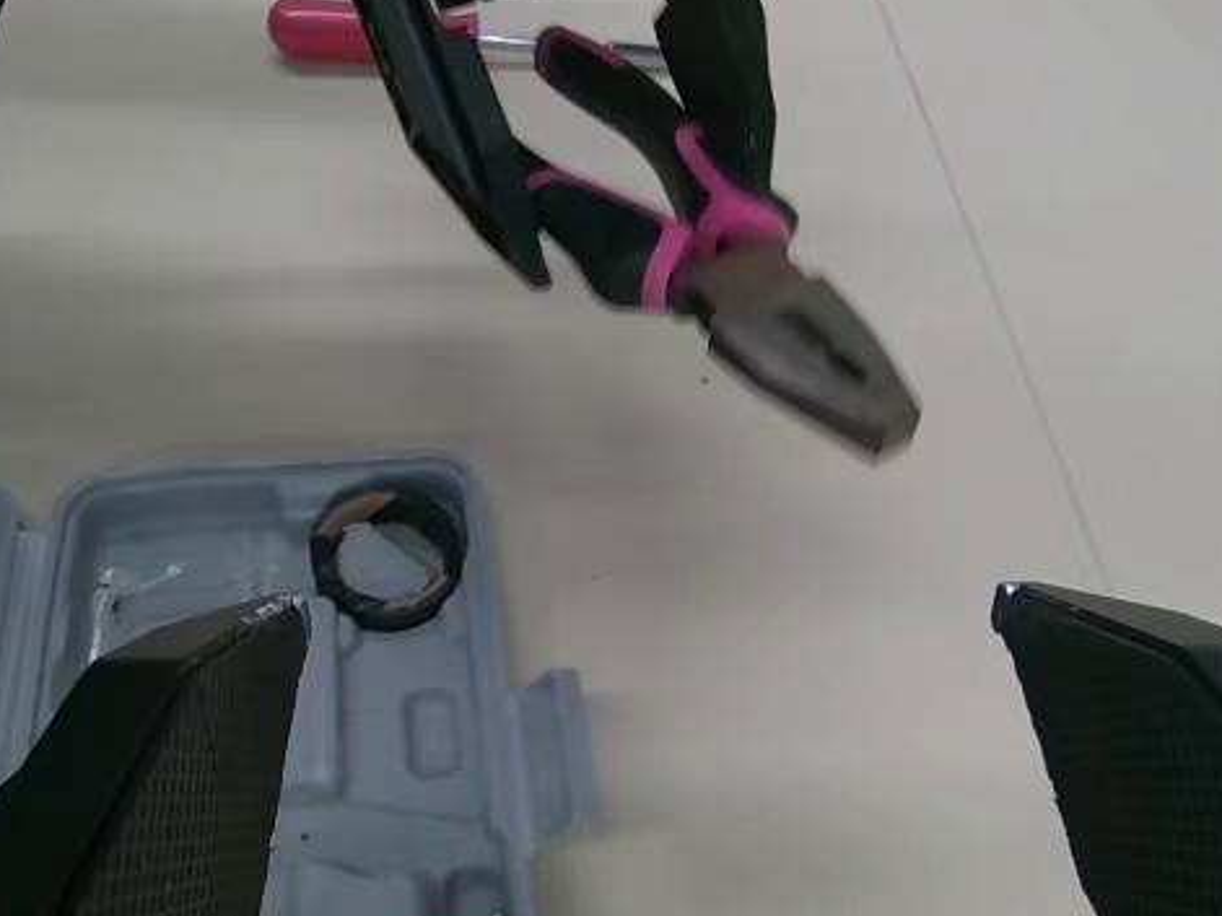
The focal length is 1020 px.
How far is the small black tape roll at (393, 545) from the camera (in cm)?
30.0
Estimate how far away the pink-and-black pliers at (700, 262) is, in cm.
22.5
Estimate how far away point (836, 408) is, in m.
0.196
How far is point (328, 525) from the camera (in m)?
0.294
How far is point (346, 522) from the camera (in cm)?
29.9
